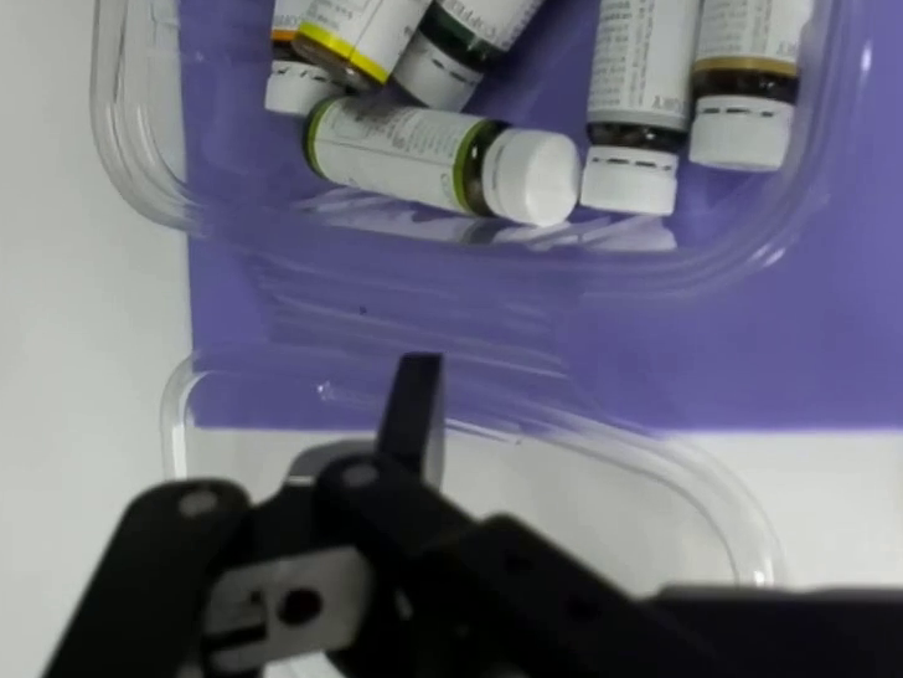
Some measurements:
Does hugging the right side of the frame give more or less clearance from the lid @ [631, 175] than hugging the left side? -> less
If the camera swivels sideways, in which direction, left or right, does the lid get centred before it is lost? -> right
